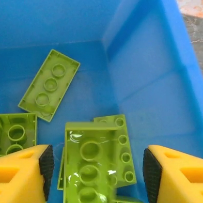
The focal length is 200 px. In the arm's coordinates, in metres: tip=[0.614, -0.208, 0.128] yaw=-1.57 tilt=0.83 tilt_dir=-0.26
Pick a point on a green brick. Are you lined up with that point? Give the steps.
Green brick: pixel (88, 151)
Where the gripper would land, going straight down: (73, 153)
Offset right in the image ~ 0.012 m
Offset up in the image ~ 0.001 m
Image right, in the arm's axes = (cos(yaw), sin(yaw)) = (cos(-1.57), sin(-1.57)) = (0.001, -1.000)
Image up, in the arm's axes = (-sin(yaw), cos(yaw)) = (1.000, 0.001)
Move = offset right * image right + offset up * image up = 0.012 * (0.001, -1.000) + 0.001 * (1.000, 0.001) = (0.001, -0.012) m
New position = tip + move = (0.614, -0.208) + (0.001, -0.012) = (0.615, -0.220) m
Distance to move = sqrt(0.001**2 + (-0.012)**2) = 0.012 m
Lined up (within 0.02 m)? 0.012 < 0.02, so yes
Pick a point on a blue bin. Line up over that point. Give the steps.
Blue bin: pixel (139, 58)
Where the gripper would land, going straight down: (73, 153)
Offset right in the image ~ 0.043 m
Offset up in the image ~ 0.069 m
Image right, in the arm's axes = (cos(yaw), sin(yaw)) = (cos(-1.57), sin(-1.57)) = (0.001, -1.000)
Image up, in the arm's axes = (-sin(yaw), cos(yaw)) = (1.000, 0.001)
Move = offset right * image right + offset up * image up = 0.043 * (0.001, -1.000) + 0.069 * (1.000, 0.001) = (0.069, -0.043) m
New position = tip + move = (0.614, -0.208) + (0.069, -0.043) = (0.683, -0.251) m
Distance to move = sqrt(0.069**2 + (-0.043)**2) = 0.081 m
Lined up before the move (within 0.02 m)? 0.081 >= 0.02, so no
